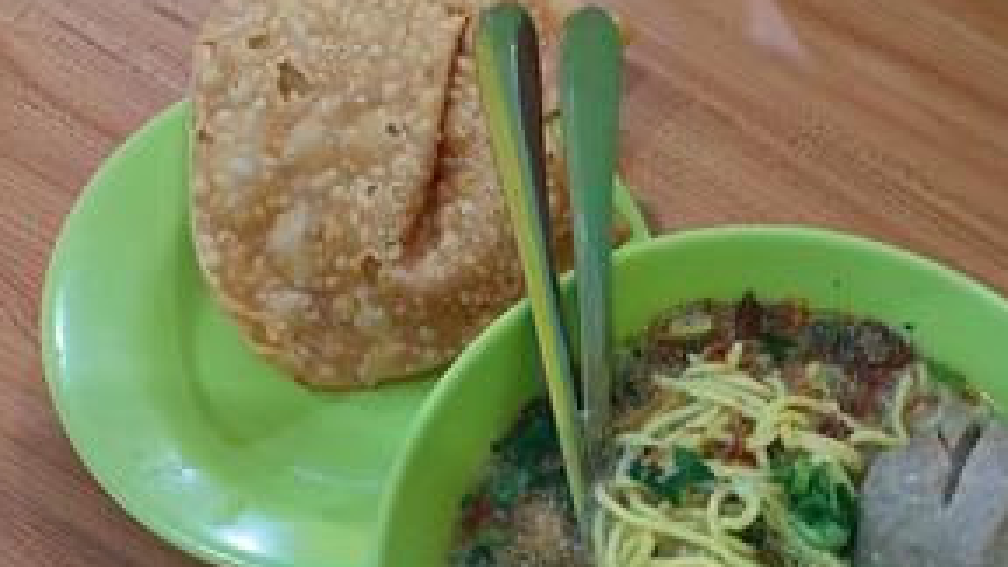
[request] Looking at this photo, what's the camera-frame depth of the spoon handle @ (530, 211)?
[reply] Approximately 54 cm
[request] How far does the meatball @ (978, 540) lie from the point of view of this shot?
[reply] Approximately 51 cm
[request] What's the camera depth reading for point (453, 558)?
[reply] Approximately 54 cm
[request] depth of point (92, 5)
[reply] Approximately 69 cm
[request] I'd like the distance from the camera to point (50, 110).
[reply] Approximately 67 cm
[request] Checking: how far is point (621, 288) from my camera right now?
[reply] Approximately 56 cm
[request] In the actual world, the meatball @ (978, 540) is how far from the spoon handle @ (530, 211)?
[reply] Approximately 12 cm
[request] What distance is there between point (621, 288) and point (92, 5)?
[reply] Approximately 22 cm
